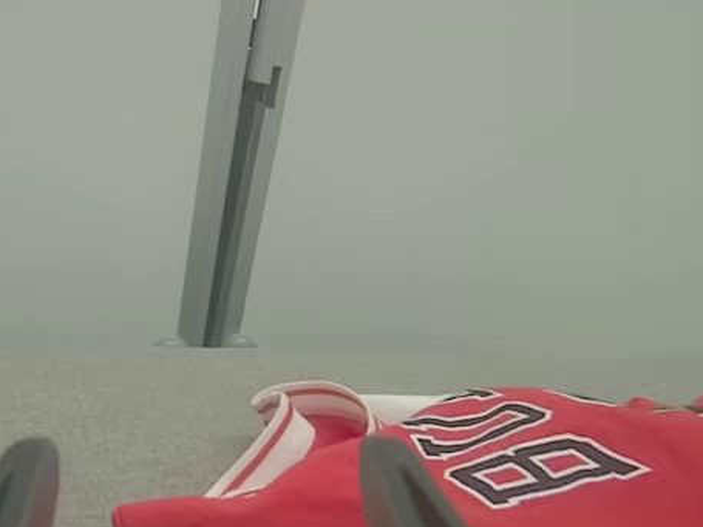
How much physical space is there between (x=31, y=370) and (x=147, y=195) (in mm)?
329

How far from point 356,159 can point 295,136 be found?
0.066 m

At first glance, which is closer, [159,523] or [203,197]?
[159,523]

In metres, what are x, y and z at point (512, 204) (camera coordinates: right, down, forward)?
(0.164, -0.057, 0.845)

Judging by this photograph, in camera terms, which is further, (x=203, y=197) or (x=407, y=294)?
(x=407, y=294)

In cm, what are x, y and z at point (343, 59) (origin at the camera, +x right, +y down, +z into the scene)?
(-0.9, -17.8, 71.9)

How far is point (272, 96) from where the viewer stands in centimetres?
70.2

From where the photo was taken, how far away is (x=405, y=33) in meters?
0.735

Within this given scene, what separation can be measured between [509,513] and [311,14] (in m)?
0.536

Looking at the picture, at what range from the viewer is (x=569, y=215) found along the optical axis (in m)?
0.881

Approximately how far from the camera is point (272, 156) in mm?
719

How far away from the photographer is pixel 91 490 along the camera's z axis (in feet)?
0.899

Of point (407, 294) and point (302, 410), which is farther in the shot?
point (407, 294)

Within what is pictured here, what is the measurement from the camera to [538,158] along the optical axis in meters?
0.838

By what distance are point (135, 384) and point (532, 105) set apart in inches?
22.12

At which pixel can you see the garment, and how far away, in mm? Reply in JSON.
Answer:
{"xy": [621, 524], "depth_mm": 258}

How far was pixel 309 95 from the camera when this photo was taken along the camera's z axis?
71.7 centimetres

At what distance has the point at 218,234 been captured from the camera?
71.9 centimetres
